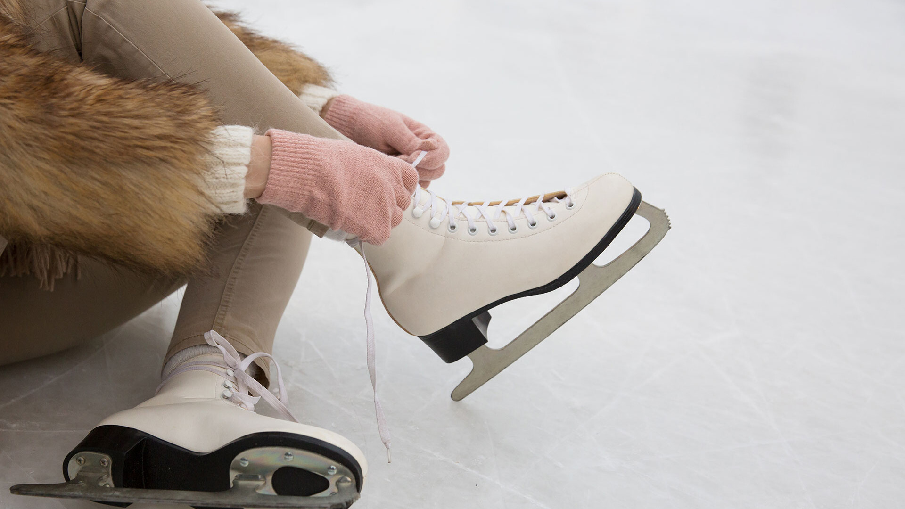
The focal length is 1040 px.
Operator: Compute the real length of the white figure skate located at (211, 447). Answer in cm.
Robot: 27.8
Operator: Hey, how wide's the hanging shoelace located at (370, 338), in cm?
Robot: 0.8
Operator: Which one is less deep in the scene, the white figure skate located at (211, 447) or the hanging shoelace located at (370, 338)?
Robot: white figure skate
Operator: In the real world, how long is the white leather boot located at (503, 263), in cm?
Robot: 28.6
